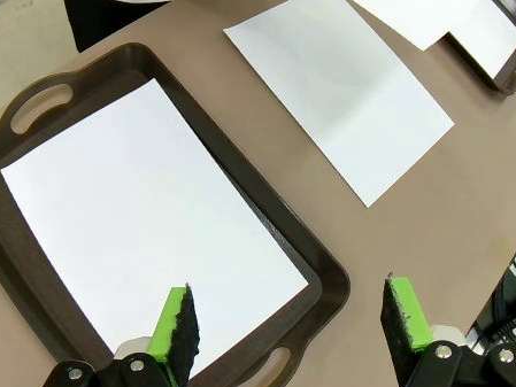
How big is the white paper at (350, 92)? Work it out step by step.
True size ≈ 29.1 cm
Edges: (280, 6), (411, 166)
Size in the image = √((411 - 280)² + (166 - 6)²) = 207 px
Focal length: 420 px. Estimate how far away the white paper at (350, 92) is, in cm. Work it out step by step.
Depth = focal length · true size / size in the image = 420 · 29.1 / 207 = 59.0 cm
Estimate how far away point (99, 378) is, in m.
0.093
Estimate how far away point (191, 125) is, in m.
0.468
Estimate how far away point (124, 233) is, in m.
0.411
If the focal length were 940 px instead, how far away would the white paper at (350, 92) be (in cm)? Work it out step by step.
Depth = focal length · true size / size in the image = 940 · 29.1 / 207 = 132.1 cm
